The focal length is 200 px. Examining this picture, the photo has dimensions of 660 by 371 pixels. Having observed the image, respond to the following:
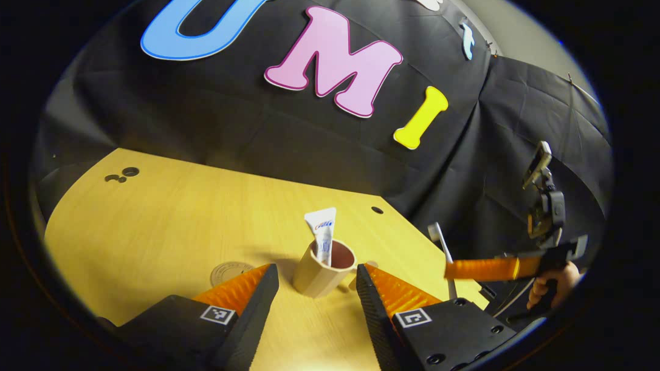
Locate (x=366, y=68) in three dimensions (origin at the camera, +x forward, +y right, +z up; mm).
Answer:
(459, 108, 379)

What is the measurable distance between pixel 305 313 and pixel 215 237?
0.219 meters

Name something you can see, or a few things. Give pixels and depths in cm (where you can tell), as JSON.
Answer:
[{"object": "clamp stand", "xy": [544, 201]}, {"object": "round coaster", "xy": [230, 272], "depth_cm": 25.1}, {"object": "white toothpaste tube", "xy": [323, 232], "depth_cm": 25.5}, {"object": "wooden desktop", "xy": [176, 231], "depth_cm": 26.1}, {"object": "toothbrush", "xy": [438, 234]}, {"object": "tan cup", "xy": [323, 275], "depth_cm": 24.5}]

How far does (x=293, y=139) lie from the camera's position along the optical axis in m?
0.548

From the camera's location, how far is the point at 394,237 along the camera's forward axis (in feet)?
1.901

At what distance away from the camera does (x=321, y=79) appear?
0.446 meters

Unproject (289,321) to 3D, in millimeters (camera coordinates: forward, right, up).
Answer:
(213, -56, -226)

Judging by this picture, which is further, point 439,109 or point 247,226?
point 439,109

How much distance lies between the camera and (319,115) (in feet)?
1.706

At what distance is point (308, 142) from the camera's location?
1.869 ft

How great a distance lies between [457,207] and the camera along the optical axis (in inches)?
33.30

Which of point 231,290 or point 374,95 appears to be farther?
point 374,95

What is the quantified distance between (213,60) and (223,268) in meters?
0.500

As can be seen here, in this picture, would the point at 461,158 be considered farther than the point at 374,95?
Yes

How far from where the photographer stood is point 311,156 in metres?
0.610

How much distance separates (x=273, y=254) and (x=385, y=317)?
11.87 inches

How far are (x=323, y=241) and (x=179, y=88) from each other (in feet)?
1.672

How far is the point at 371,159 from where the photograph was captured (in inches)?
27.51
